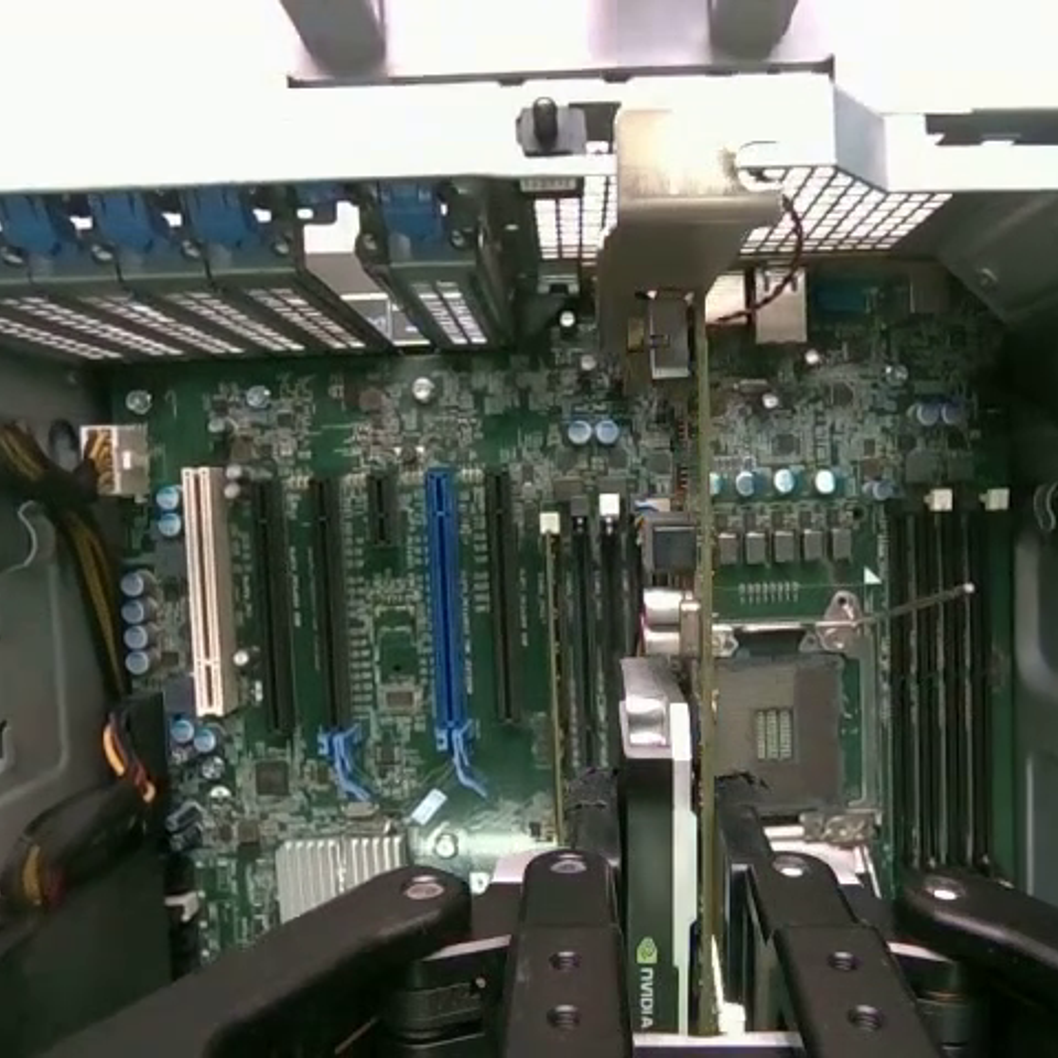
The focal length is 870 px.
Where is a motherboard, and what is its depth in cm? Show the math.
Location: (404, 563)
Opposite edges: (129, 657), (1007, 558)
Size in the image = sqrt((1007 - 129)**2 + (657 - 558)**2) = 884 px
Actual size ~ 31.5 cm
Depth = focal length * actual size / size in the image = 870 * 31.5 / 884 = 31.0 cm
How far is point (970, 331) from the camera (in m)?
0.315
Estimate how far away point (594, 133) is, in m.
0.161
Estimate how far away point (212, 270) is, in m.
0.198
